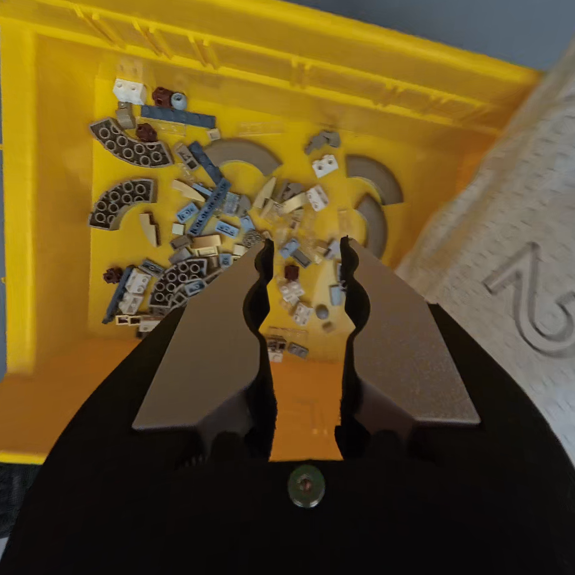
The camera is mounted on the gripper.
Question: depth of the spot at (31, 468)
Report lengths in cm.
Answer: It's about 27 cm away.

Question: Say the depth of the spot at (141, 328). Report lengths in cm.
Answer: The camera is 24 cm from the spot at (141, 328).

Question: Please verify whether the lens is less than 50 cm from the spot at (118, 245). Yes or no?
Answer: Yes.

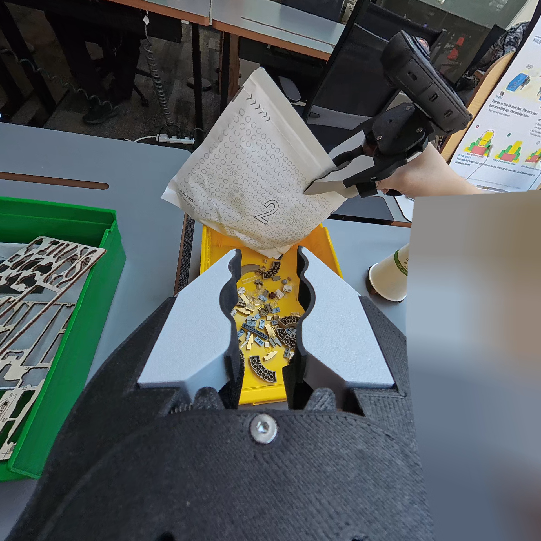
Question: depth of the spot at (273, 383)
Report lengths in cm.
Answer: It's about 34 cm away.

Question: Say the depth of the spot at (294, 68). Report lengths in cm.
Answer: The camera is 135 cm from the spot at (294, 68).

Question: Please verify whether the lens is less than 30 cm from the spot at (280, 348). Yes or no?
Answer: No.

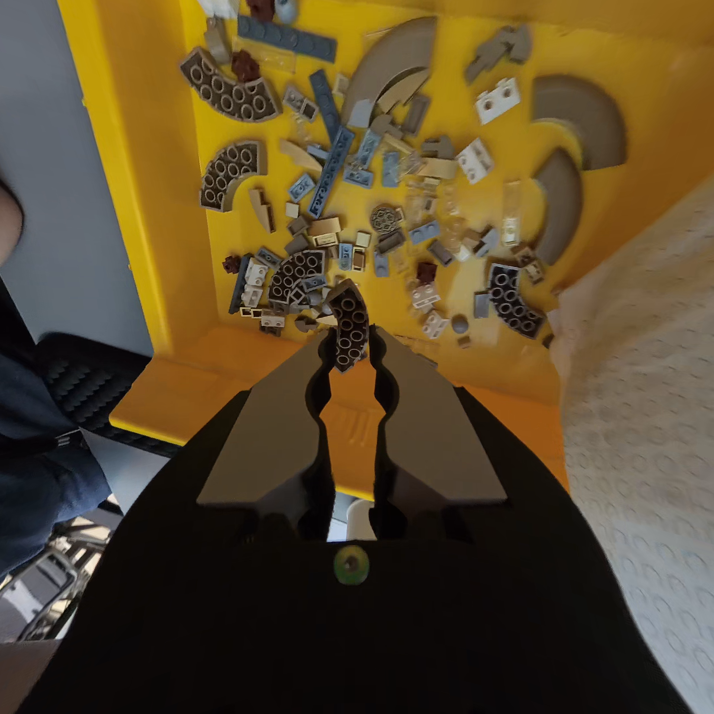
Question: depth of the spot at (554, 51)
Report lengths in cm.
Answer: It's about 13 cm away.

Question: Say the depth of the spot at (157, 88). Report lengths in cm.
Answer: The camera is 14 cm from the spot at (157, 88).

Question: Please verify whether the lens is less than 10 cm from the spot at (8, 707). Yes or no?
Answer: No.

